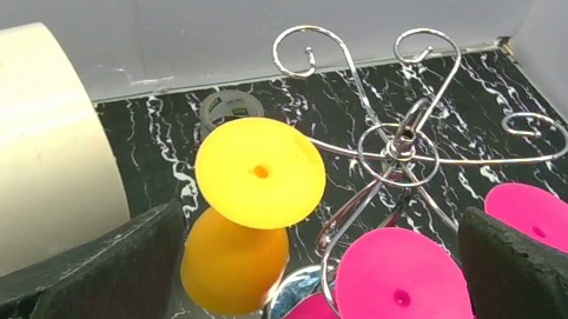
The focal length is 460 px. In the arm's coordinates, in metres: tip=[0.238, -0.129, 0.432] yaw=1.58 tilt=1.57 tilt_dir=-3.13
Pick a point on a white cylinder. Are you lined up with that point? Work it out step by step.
White cylinder: at (39, 180)
Spot straight below the gripper: below the image
Gap right in the image: about -0.204 m
Gap up in the image: about 0.152 m
Image right, in the arm's axes = (cos(yaw), sin(yaw)) = (cos(1.58), sin(1.58)) = (-0.009, 1.000)
Image up, in the arm's axes = (-sin(yaw), cos(yaw)) = (-1.000, -0.009)
Move = gap right * image right + gap up * image up = -0.204 * (-0.009, 1.000) + 0.152 * (-1.000, -0.009) = (-0.150, -0.205) m
Target = tip + move = (0.238, -0.129) + (-0.150, -0.205) = (0.088, -0.334) m
Distance to move = sqrt((-0.150)^2 + (-0.205)^2) = 0.254 m
Lined up (within 0.02 m)? 0.254 >= 0.02, so no
